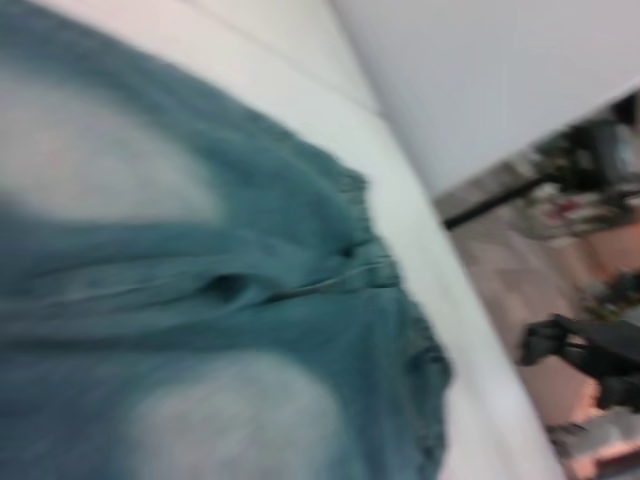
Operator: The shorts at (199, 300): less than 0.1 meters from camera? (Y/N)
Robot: N.
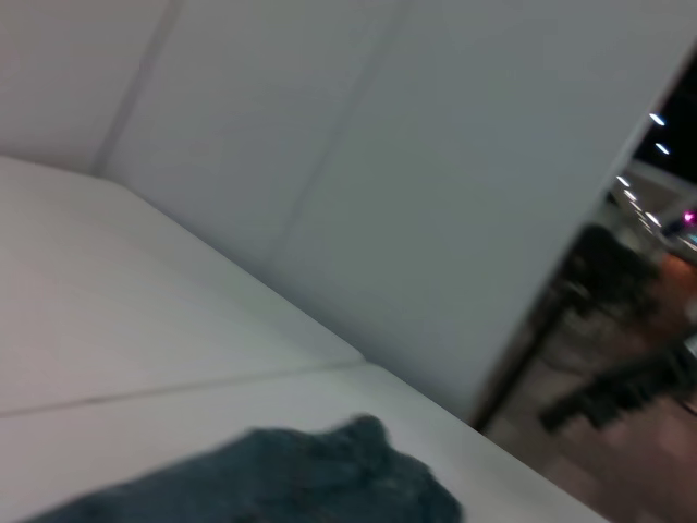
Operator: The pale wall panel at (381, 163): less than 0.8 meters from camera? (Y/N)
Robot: N.
